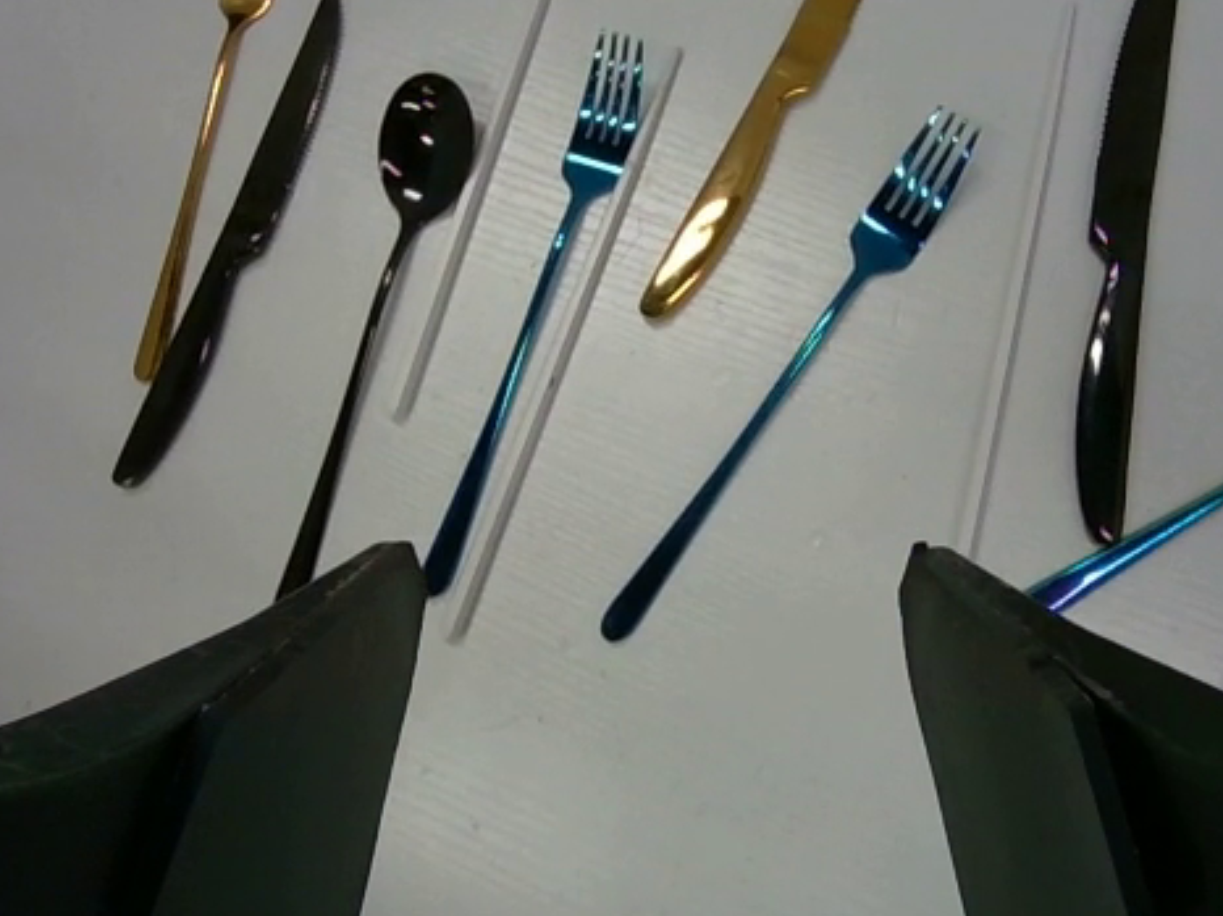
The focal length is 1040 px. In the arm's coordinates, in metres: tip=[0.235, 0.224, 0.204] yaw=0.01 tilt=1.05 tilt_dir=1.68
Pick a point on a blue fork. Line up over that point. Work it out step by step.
Blue fork: pixel (912, 203)
Where the gripper would land: (764, 596)
Gap right in the picture ≈ 0.053 m
Gap up in the picture ≈ 0.134 m
Picture right, in the arm's axes = (cos(yaw), sin(yaw)) = (cos(0.01), sin(0.01)) = (1.000, 0.010)
Picture up, in the arm's axes = (-sin(yaw), cos(yaw)) = (-0.010, 1.000)
Move = gap right · picture right + gap up · picture up = 0.053 · (1.000, 0.010) + 0.134 · (-0.010, 1.000) = (0.052, 0.135) m
Goal = tip + move = (0.235, 0.224) + (0.052, 0.135) = (0.287, 0.359) m
Length of the move = √(0.052² + 0.135²) = 0.145 m
Lined up before moving (within 0.02 m)? 0.145 ≥ 0.02, so no
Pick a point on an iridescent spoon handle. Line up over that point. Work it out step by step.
Iridescent spoon handle: pixel (1127, 547)
Where the gripper would land: (764, 596)
Gap right in the picture ≈ 0.116 m
Gap up in the picture ≈ 0.015 m
Picture right, in the arm's axes = (cos(yaw), sin(yaw)) = (cos(0.01), sin(0.01)) = (1.000, 0.010)
Picture up, in the arm's axes = (-sin(yaw), cos(yaw)) = (-0.010, 1.000)
Move = gap right · picture right + gap up · picture up = 0.116 · (1.000, 0.010) + 0.015 · (-0.010, 1.000) = (0.116, 0.016) m
Goal = tip + move = (0.235, 0.224) + (0.116, 0.016) = (0.351, 0.240) m
Length of the move = √(0.116² + 0.016²) = 0.117 m
Lined up before moving (within 0.02 m)? 0.117 ≥ 0.02, so no
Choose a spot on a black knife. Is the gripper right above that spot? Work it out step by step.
Black knife: pixel (263, 192)
Where the gripper would land: (764, 596)
Gap right in the picture ≈ -0.191 m
Gap up in the picture ≈ 0.155 m
Picture right, in the arm's axes = (cos(yaw), sin(yaw)) = (cos(0.01), sin(0.01)) = (1.000, 0.010)
Picture up, in the arm's axes = (-sin(yaw), cos(yaw)) = (-0.010, 1.000)
Move = gap right · picture right + gap up · picture up = -0.191 · (1.000, 0.010) + 0.155 · (-0.010, 1.000) = (-0.193, 0.153) m
Goal = tip + move = (0.235, 0.224) + (-0.193, 0.153) = (0.042, 0.377) m
Length of the move = √((-0.193)² + 0.153²) = 0.246 m
Lined up (within 0.02 m)? 0.246 ≥ 0.02, so no
